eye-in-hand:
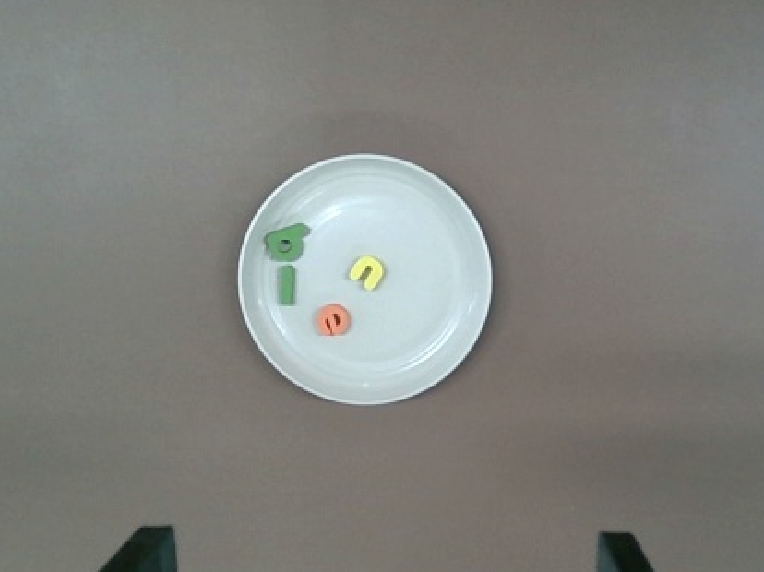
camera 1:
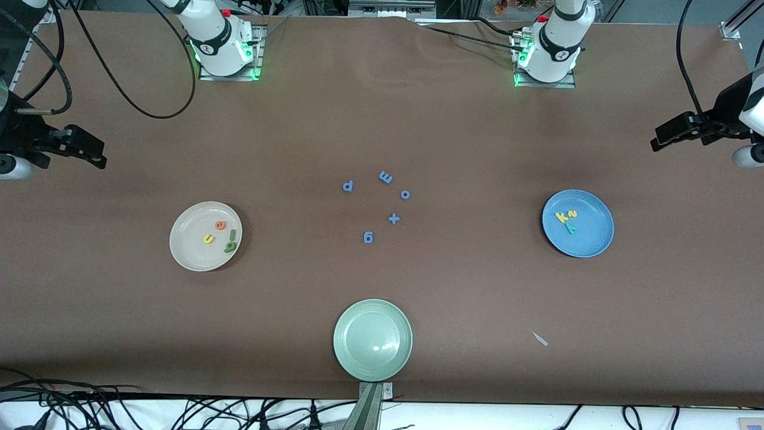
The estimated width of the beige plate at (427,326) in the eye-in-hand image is 7.9 inches.
